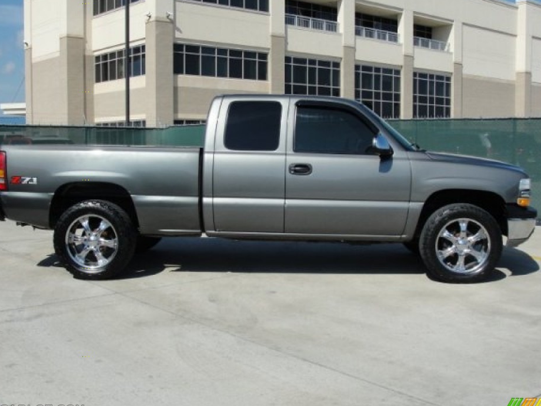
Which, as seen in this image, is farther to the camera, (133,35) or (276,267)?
(133,35)

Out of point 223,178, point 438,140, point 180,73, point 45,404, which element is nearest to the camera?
point 45,404

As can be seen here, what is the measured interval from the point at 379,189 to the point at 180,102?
30919mm

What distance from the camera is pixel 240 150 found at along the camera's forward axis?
7233 millimetres

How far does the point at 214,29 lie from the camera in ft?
124

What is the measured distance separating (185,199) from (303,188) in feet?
4.28

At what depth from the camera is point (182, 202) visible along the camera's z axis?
724cm

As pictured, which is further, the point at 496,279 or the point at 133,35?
the point at 133,35

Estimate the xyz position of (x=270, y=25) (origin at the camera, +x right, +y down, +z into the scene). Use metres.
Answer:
(-0.02, -11.01, 40.60)

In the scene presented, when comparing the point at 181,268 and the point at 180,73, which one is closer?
the point at 181,268

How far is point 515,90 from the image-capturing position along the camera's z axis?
59389mm

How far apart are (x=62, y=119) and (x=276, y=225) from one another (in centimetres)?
3723

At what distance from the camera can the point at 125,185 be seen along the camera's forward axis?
728 centimetres

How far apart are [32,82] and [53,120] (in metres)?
4.87

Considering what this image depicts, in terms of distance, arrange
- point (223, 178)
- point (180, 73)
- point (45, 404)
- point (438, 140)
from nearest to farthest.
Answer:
point (45, 404) → point (223, 178) → point (438, 140) → point (180, 73)

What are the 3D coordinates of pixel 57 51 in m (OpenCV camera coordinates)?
(-13.60, -9.69, 41.73)

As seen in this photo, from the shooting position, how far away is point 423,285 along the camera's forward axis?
7.34m

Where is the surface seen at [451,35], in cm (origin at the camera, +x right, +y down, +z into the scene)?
(1467, -1353, 5297)

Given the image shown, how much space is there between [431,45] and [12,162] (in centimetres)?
4905

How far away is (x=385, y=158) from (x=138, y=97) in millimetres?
32148

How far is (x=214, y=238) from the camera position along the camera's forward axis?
34.4 feet

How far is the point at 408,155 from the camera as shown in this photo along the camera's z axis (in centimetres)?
725

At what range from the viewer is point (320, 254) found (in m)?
9.12
